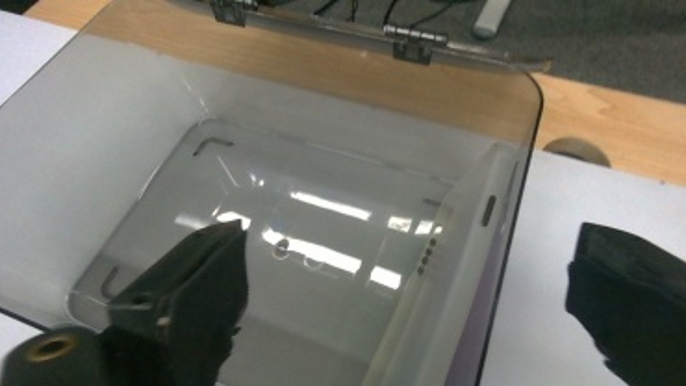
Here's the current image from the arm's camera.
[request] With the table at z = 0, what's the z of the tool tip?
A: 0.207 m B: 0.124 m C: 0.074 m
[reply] B
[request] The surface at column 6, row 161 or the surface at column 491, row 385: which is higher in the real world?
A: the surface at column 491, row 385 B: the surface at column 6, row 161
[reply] B
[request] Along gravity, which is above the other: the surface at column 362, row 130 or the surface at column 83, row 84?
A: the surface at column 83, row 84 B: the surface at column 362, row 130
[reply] A
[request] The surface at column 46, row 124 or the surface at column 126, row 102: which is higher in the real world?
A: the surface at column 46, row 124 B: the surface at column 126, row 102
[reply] A
